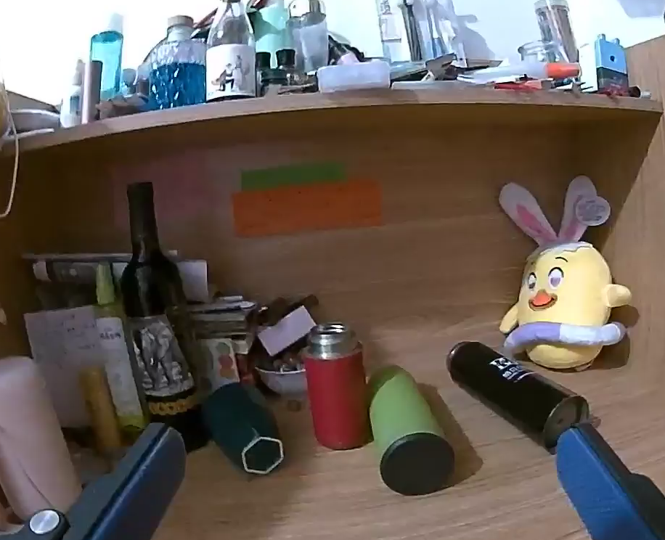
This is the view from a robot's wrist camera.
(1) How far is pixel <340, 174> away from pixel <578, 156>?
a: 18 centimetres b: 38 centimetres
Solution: b: 38 centimetres
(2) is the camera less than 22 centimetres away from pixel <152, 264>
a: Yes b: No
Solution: b: No
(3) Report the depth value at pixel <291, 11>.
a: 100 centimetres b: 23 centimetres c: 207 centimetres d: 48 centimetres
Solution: d: 48 centimetres
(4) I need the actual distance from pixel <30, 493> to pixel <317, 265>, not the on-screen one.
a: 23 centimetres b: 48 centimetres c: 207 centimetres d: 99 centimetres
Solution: b: 48 centimetres
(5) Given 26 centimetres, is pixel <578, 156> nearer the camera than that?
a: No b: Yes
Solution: a: No
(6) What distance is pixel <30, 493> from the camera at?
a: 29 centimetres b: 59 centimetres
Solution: a: 29 centimetres
